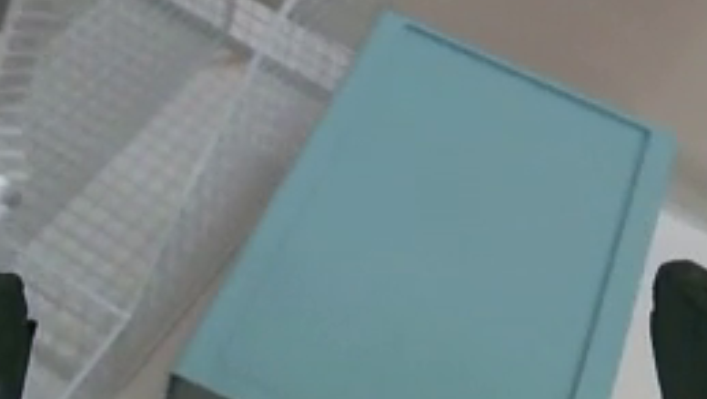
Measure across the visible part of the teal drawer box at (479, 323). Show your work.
Physical size ≈ 16.2 cm
Endpoints: (237, 259), (617, 361)
Size in pixels = sqrt((617 - 237)^2 + (361 - 259)^2) = 393 px
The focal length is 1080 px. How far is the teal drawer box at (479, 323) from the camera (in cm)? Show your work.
Depth = focal length * physical size / size in pixels = 1080 * 16.2 / 393 = 44.5 cm
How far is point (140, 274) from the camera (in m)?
0.594
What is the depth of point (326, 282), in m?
0.443
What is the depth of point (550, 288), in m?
0.465
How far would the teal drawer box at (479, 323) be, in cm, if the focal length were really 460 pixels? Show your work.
Depth = focal length * physical size / size in pixels = 460 * 16.2 / 393 = 19.0 cm
